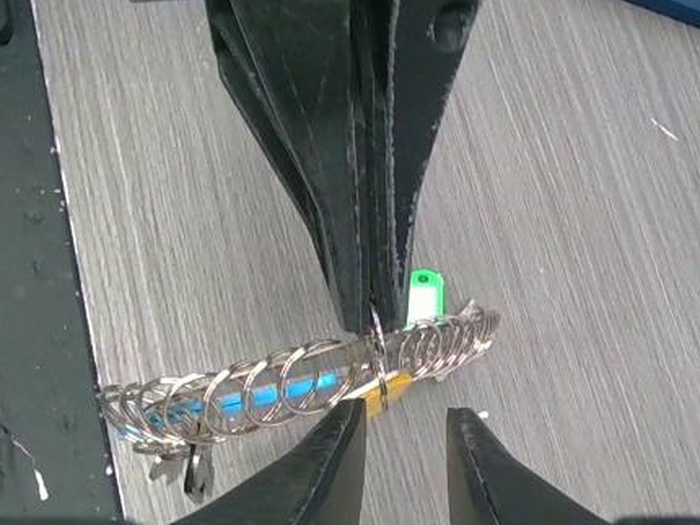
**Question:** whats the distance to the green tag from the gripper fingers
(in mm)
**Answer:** 205

